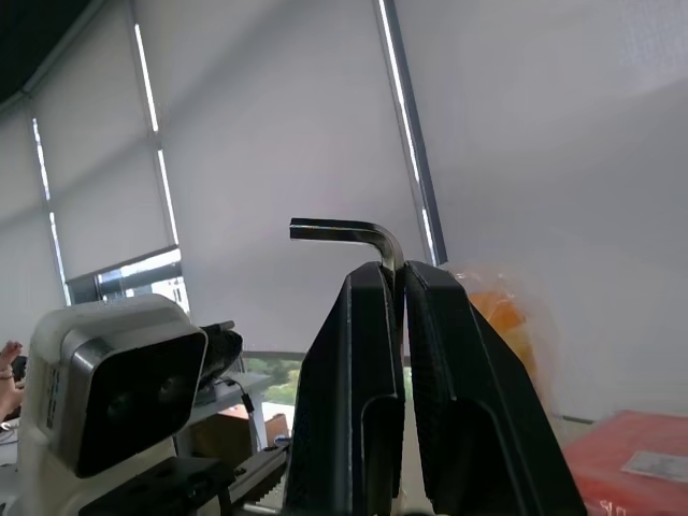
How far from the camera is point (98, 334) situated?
0.115 meters

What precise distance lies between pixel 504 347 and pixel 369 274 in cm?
2.9

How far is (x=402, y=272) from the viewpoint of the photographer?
0.095 metres

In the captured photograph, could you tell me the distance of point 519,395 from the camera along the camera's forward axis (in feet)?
0.203

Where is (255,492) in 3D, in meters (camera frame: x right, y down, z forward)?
(-0.033, 0.092, 0.165)

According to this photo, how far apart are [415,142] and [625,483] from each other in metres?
0.607

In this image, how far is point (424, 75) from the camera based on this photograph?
0.774 m

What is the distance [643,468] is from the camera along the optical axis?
1.296 ft

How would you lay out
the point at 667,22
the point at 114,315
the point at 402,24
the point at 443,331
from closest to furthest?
the point at 443,331 → the point at 114,315 → the point at 667,22 → the point at 402,24

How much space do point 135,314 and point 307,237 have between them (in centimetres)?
6.2

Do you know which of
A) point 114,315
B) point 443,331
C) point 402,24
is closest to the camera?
point 443,331

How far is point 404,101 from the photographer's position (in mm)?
804

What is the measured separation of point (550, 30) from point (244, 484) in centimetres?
70.1

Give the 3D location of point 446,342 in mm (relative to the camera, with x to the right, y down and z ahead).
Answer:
(17, 13, 67)

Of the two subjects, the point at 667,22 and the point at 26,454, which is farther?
the point at 667,22

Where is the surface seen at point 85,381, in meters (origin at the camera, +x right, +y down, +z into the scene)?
(-0.066, 0.032, 0.110)

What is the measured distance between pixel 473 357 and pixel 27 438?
0.440 feet

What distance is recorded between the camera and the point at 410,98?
0.799m

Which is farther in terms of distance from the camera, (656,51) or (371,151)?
(371,151)

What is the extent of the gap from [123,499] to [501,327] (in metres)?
0.496

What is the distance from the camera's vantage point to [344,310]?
0.241ft

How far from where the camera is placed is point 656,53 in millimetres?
527

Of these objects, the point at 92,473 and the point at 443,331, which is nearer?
the point at 443,331
